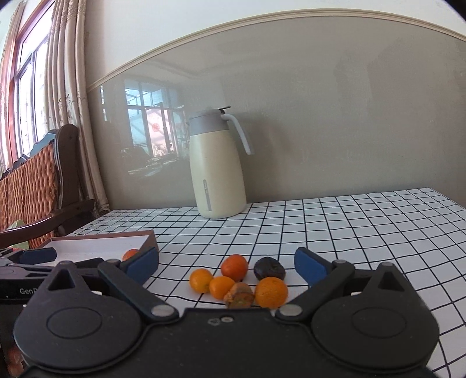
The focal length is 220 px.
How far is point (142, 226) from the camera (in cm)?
58.0
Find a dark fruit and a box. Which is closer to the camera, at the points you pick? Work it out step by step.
Dark fruit: pixel (268, 268), depth ≈ 26.9 cm
Box: pixel (98, 247), depth ≈ 42.5 cm
Compare the depths: 26.9 < 42.5
Closer: dark fruit
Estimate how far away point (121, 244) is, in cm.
42.0
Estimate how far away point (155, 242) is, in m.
0.41
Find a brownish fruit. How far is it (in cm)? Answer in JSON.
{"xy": [239, 294], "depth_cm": 22.5}
